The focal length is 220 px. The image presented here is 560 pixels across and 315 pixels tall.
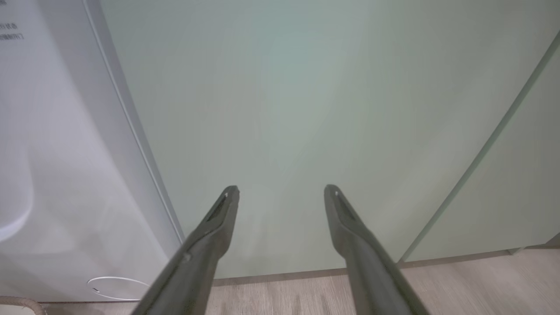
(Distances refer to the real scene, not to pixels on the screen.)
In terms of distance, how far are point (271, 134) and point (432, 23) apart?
178mm

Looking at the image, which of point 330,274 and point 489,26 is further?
point 330,274

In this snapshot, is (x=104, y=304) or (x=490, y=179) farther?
(x=104, y=304)

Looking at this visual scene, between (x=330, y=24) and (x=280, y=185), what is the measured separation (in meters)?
0.182

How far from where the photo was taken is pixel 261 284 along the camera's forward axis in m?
0.516

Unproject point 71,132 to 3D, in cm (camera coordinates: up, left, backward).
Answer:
(4.0, 19.4, -19.2)

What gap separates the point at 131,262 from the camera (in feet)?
1.113

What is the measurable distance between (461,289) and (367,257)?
67.5 centimetres

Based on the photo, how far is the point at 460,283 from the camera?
0.533 m

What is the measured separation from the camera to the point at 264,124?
8.90 inches

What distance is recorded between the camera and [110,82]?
0.188 metres

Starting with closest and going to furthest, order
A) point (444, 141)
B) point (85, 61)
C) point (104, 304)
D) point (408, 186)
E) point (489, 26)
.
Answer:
point (85, 61)
point (489, 26)
point (444, 141)
point (408, 186)
point (104, 304)

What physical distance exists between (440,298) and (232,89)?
650 millimetres

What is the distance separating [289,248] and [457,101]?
320mm

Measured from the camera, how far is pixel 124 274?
364 mm

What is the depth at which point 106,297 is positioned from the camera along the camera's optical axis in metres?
0.416

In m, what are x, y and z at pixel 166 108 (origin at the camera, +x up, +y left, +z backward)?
(0.064, 0.109, -0.204)

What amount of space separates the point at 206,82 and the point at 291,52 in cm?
8.1

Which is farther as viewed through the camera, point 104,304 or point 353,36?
point 104,304

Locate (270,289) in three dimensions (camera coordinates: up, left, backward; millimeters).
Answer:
(-271, 24, -507)

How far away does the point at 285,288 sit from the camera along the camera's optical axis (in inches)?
20.15

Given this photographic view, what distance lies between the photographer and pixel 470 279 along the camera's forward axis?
1.782 ft

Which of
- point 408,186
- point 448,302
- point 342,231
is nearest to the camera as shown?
point 342,231
